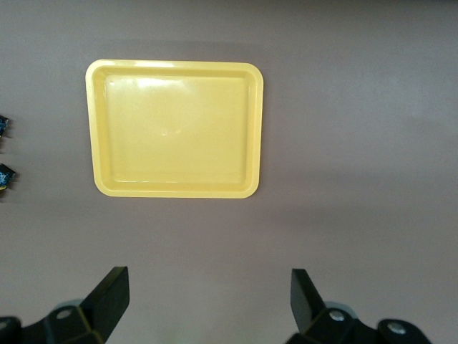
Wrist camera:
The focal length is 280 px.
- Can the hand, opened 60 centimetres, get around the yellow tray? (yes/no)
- yes
